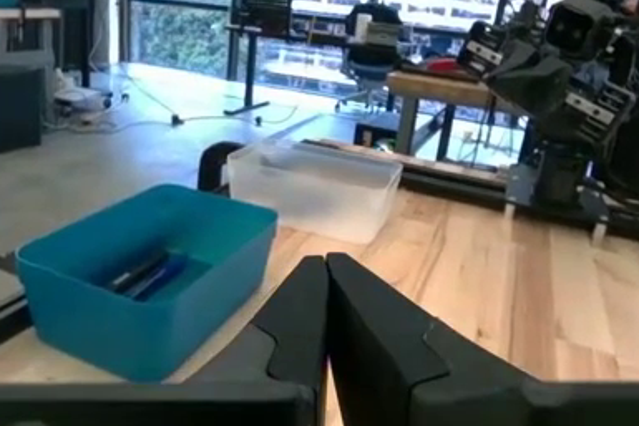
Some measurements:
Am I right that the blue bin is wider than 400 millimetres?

No

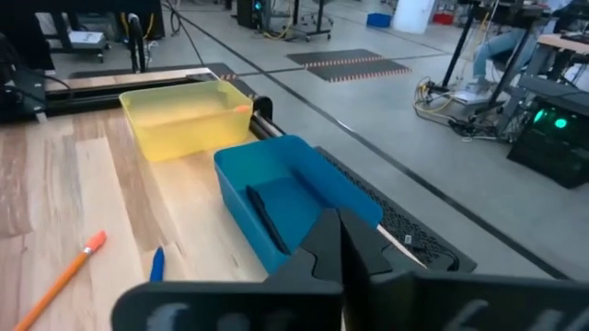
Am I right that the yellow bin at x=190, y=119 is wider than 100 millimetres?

Yes

